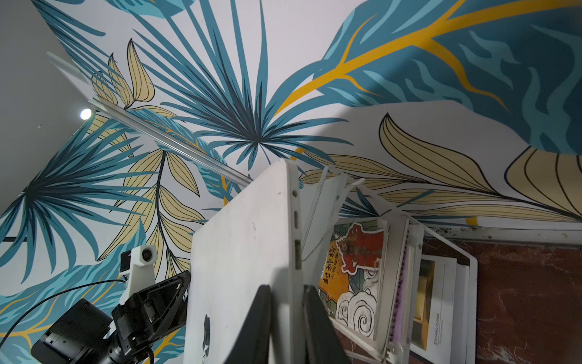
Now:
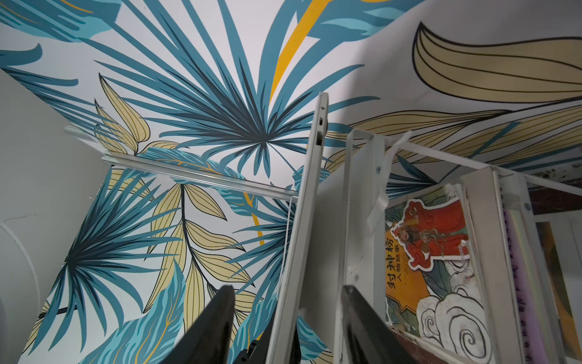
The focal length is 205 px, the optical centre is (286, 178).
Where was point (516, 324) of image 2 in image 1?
[390, 313]
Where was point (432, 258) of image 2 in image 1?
[357, 267]
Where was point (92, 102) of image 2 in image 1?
[108, 54]
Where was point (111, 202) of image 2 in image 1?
[87, 146]
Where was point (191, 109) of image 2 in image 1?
[203, 96]
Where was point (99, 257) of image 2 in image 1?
[62, 196]
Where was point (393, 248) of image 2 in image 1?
[334, 254]
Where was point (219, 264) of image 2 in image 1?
[182, 234]
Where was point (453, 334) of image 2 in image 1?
[355, 317]
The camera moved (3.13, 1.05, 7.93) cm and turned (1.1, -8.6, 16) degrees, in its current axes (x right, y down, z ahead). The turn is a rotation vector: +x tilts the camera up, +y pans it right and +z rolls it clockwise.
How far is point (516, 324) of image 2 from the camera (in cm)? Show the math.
In image 1: (390, 313)
Lens distortion: small, but non-square pixels can throw off triangulation
Depth ≈ 18.0 cm
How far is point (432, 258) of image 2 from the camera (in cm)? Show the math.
In image 1: (357, 267)
Lens distortion: small, but non-square pixels can throw off triangulation
Depth ≈ 26.6 cm
